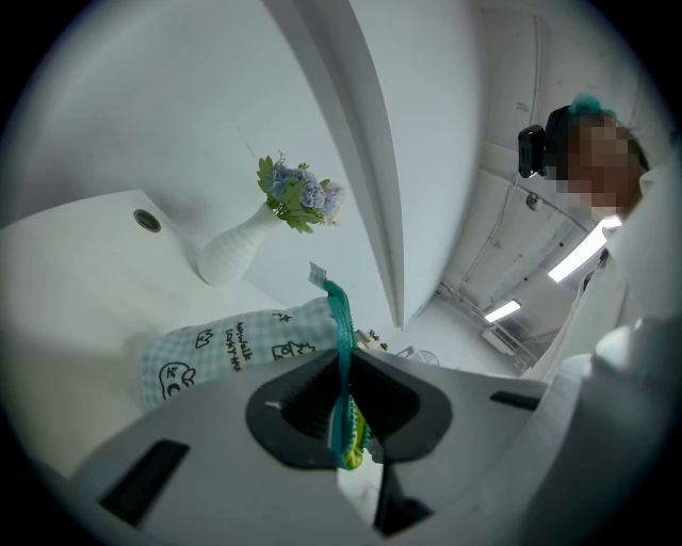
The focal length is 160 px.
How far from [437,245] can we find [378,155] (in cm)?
144.7

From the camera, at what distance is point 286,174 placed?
9.68 inches

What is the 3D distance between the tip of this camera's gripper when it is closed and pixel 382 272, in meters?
1.398

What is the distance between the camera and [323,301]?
0.124m

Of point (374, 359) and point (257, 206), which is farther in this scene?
point (257, 206)

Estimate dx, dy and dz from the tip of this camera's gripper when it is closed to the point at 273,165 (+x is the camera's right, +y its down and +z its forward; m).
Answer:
(-0.136, -0.248, 0.138)

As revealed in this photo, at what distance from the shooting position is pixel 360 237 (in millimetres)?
965

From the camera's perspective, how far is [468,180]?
1260 mm

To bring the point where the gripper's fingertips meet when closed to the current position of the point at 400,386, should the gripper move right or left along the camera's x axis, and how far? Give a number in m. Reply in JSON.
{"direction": "right", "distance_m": 0.018}

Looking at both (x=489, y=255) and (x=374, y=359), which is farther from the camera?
(x=489, y=255)

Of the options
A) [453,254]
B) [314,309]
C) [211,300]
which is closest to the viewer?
[314,309]

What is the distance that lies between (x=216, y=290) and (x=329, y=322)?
1.025 ft

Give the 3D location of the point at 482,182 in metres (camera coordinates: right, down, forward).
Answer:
(1.818, -1.172, 1.545)

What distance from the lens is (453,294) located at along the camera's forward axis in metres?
3.938

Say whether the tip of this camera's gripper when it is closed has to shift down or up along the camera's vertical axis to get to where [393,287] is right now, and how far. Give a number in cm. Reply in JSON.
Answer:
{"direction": "down", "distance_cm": 13.6}

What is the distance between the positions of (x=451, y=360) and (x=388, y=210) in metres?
4.810

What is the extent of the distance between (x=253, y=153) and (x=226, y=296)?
1.405 ft

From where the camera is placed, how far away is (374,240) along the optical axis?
1084 mm

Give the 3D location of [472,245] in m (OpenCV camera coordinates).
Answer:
(2.330, -0.476, 2.418)

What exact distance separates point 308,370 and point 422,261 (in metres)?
1.771

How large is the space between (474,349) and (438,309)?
5.233 ft

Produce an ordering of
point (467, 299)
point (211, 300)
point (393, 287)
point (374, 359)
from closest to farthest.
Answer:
point (374, 359), point (211, 300), point (393, 287), point (467, 299)

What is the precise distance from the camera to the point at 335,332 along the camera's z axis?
0.106m

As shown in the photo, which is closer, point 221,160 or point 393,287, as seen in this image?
point 221,160

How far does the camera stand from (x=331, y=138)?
0.502 meters

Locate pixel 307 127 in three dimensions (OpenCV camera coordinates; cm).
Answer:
(-12.2, -49.3, 42.9)

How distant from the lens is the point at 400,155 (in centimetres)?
56.0
